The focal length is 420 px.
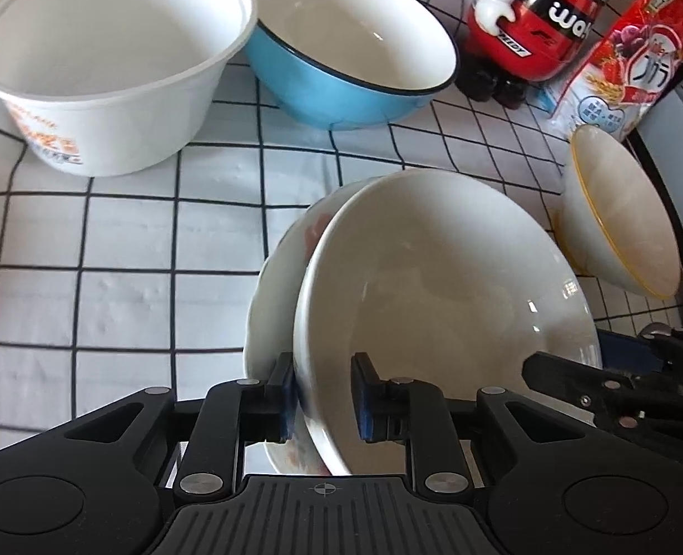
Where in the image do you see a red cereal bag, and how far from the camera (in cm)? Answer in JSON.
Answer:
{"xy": [639, 56], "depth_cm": 26.4}

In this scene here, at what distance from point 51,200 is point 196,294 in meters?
0.09

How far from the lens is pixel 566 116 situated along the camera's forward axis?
354mm

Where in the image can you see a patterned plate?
[272, 295]

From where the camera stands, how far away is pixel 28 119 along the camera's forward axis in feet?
0.42

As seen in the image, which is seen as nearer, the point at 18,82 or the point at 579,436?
the point at 579,436

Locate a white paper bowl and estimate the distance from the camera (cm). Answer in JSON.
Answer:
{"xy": [111, 50], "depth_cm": 21.1}

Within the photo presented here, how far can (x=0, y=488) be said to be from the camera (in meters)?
0.04

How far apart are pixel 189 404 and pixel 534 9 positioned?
0.33 m

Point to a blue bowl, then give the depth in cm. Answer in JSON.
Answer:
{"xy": [350, 45], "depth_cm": 25.8}

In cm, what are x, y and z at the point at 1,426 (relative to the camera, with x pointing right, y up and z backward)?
(-15.1, -6.9, -13.1)

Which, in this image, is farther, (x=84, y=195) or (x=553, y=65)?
(x=553, y=65)

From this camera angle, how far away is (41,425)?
0.459 feet

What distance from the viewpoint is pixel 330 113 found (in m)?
0.21

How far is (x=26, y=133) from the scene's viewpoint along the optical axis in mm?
148

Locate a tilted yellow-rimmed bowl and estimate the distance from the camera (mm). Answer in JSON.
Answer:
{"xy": [617, 217], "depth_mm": 310}

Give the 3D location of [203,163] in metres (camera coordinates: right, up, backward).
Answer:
(-0.076, 0.063, -0.215)

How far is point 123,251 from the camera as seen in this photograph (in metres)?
0.18

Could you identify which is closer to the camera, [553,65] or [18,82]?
[18,82]

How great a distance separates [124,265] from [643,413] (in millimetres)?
234

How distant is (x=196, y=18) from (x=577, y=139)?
275 millimetres

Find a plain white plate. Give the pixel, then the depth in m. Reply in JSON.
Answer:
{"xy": [434, 284], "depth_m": 0.191}

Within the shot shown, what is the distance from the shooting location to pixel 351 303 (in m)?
0.16
